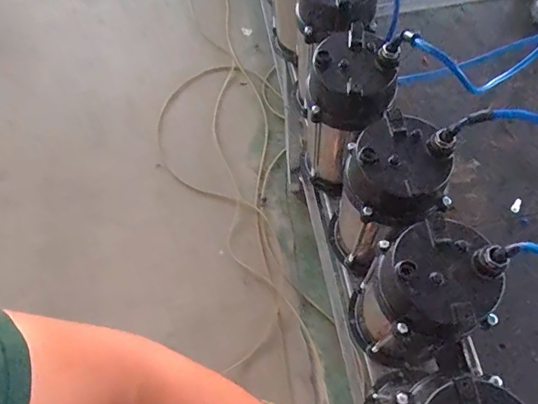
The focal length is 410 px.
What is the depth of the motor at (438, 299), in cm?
52.1
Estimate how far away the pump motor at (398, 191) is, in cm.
56.2
